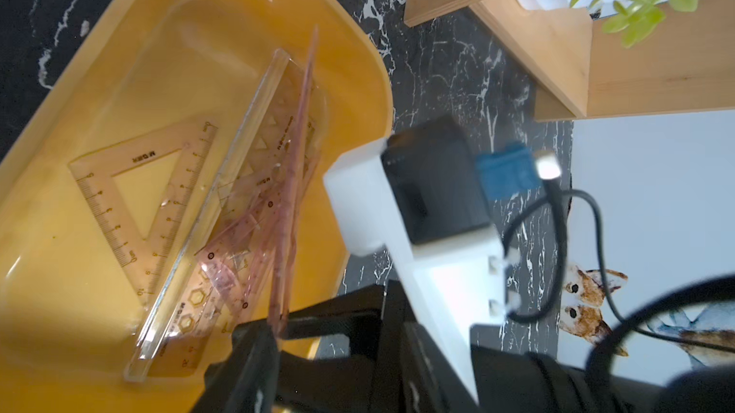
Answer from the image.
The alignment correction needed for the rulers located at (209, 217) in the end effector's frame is 83 millimetres to the left and 36 millimetres down.
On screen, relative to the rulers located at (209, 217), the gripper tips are lower.
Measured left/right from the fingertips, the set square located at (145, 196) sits 112 millimetres to the left.
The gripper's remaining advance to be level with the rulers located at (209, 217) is 106 millimetres.
